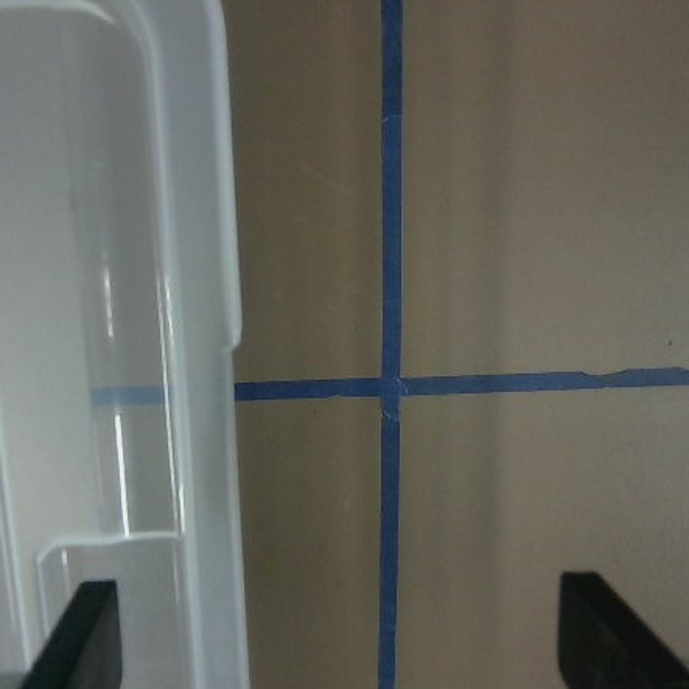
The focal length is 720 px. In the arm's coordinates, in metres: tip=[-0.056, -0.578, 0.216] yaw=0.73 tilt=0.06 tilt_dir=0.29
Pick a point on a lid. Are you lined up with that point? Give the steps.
Lid: pixel (10, 332)
Going straight down, the gripper lands at: (282, 385)
Offset right in the picture ≈ -0.136 m
Offset up in the picture ≈ 0.034 m
Picture right, in the arm's axes = (cos(yaw), sin(yaw)) = (cos(0.73), sin(0.73)) = (0.745, 0.667)
Picture up, in the arm's axes = (-sin(yaw), cos(yaw)) = (-0.667, 0.745)
Move = offset right · picture right + offset up · picture up = -0.136 · (0.745, 0.667) + 0.034 · (-0.667, 0.745) = (-0.124, -0.065) m
Goal = tip + move = (-0.056, -0.578) + (-0.124, -0.065) = (-0.180, -0.643) m
Length of the move = √((-0.124)² + (-0.065)²) = 0.140 m
Lined up (within 0.02 m)? 0.140 ≥ 0.02, so no
